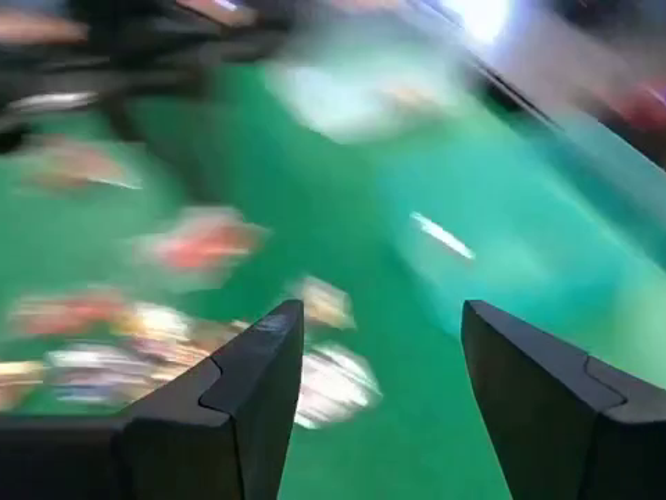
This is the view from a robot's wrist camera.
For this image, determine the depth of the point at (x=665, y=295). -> Approx. 314 millimeters.
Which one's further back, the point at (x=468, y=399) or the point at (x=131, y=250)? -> The point at (x=131, y=250).
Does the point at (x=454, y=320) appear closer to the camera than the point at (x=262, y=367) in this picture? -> No.
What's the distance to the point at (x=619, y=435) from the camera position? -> Approx. 55 millimeters.
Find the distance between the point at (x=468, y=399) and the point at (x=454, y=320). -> Approx. 52 millimeters.
